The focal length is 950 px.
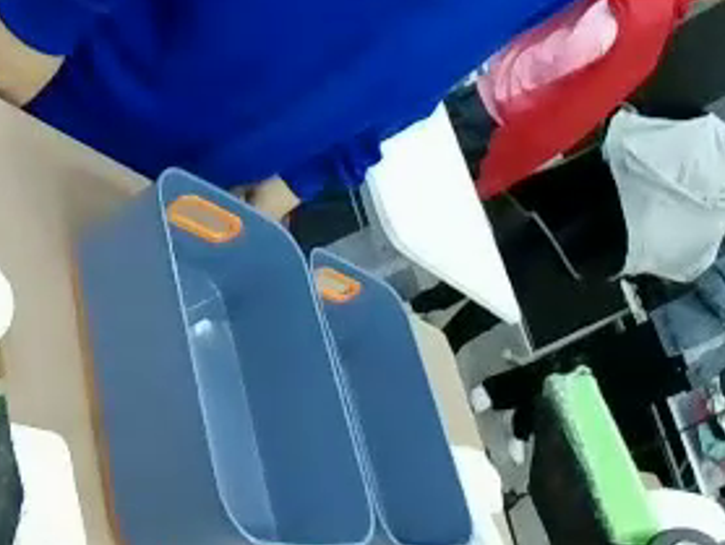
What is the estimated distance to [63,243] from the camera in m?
0.67

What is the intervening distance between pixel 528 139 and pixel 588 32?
366mm

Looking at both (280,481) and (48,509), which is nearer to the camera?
(48,509)

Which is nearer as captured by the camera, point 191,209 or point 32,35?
point 32,35

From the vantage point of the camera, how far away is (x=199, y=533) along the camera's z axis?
56.5cm

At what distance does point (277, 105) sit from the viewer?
0.80 m

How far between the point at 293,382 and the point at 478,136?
2.00 metres

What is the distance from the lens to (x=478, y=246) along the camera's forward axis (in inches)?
74.23

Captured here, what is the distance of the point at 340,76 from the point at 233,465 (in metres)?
0.33

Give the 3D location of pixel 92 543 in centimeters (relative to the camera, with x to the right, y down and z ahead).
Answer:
(-16.8, 17.7, 57.5)

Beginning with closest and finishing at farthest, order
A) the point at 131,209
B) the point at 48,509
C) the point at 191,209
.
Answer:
the point at 48,509 → the point at 131,209 → the point at 191,209

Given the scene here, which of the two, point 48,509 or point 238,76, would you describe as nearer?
point 48,509

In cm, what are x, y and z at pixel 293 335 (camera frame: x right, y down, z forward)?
(-5.7, 5.3, 78.9)

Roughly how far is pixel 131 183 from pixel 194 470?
0.31 metres

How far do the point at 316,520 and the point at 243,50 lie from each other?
37.6 cm

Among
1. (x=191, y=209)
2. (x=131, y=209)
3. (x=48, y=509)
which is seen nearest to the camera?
(x=48, y=509)

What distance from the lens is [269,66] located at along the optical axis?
2.455 ft

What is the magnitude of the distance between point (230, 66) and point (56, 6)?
158mm

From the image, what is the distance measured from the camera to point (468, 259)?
1779 millimetres

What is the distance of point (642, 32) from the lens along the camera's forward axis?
2.54 metres

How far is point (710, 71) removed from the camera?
5270 mm

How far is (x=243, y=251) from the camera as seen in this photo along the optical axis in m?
0.80

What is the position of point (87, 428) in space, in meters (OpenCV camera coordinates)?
(-0.182, 0.108, 0.615)
